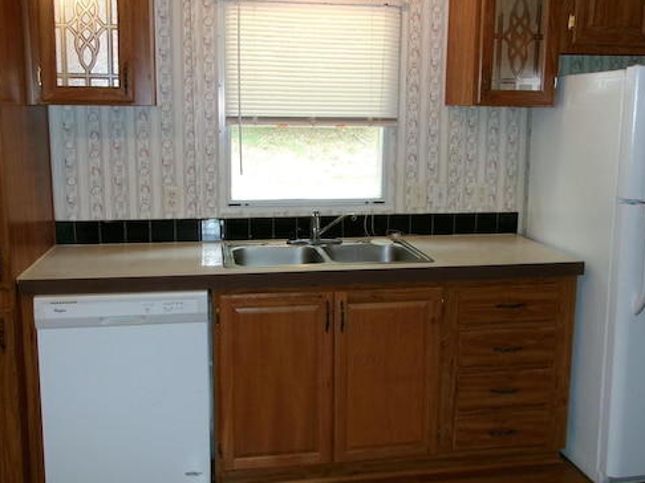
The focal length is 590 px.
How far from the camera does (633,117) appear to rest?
223cm

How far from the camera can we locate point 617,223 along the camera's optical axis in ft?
7.66

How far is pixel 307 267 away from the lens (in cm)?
237

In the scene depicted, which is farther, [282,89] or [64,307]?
[282,89]

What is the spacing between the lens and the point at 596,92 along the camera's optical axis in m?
2.43

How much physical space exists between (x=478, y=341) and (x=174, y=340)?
125 cm

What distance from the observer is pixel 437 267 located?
2.43m

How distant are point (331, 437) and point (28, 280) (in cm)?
134

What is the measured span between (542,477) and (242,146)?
2014 millimetres

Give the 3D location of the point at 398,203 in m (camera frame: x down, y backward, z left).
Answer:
(-0.20, -3.04, -0.39)

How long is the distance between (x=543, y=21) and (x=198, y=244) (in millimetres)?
1874

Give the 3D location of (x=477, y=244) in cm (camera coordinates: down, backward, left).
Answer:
(1, -287, -74)

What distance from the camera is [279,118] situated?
2.84 meters

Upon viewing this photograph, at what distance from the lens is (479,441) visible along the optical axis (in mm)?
2622

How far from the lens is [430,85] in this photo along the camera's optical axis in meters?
2.96

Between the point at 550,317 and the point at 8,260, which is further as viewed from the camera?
the point at 550,317

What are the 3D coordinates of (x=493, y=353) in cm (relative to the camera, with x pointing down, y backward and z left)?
(48, -256, -72)

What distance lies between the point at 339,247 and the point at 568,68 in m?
1.51

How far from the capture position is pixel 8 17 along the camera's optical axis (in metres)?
2.11

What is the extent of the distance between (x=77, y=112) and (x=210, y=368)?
1336 mm

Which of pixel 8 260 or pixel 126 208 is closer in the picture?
pixel 8 260
